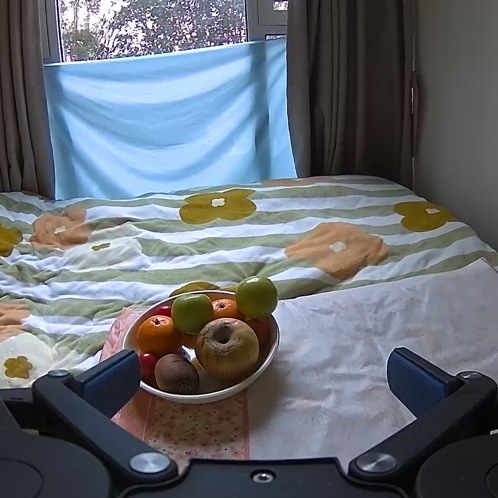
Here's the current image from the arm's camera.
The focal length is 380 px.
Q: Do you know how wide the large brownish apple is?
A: 71 mm
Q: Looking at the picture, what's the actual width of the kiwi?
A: 50 mm
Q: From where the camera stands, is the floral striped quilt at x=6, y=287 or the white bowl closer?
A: the white bowl
